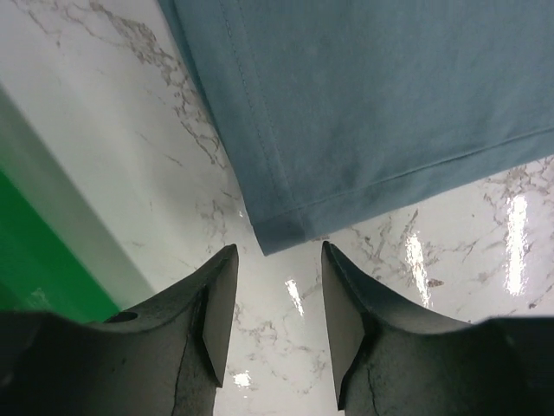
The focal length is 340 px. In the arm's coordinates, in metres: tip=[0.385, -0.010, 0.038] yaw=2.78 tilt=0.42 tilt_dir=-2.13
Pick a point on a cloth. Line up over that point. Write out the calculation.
Cloth: at (355, 108)
Going straight down, the gripper lands at: (276, 237)
Offset right in the image ≈ 0.037 m
Offset up in the image ≈ 0.056 m
Image right, in the arm's axes = (cos(yaw), sin(yaw)) = (cos(2.78), sin(2.78)) = (-0.935, 0.354)
Image up, in the arm's axes = (-sin(yaw), cos(yaw)) = (-0.354, -0.935)
Move = offset right · image right + offset up · image up = 0.037 · (-0.935, 0.354) + 0.056 · (-0.354, -0.935) = (-0.054, -0.039) m
New position = tip + move = (0.385, -0.010) + (-0.054, -0.039) = (0.331, -0.049) m
Length of the move = √((-0.054)² + (-0.039)²) = 0.067 m
Lined up before the move (within 0.02 m)? 0.067 ≥ 0.02, so no
